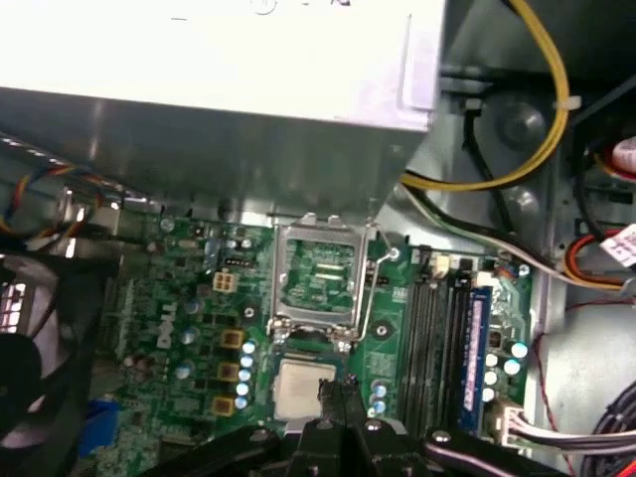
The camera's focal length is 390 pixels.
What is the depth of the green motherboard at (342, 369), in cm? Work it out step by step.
Physical size ≈ 23.1 cm
Edges: (116, 343), (522, 391)
Apparent size = √((522 − 116)² + (391 − 343)²) = 409 px
Depth = focal length × physical size ÷ apparent size = 390 × 23.1 ÷ 409 = 22.0 cm
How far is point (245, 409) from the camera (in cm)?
21.8
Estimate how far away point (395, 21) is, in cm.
8.8
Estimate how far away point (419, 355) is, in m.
0.213
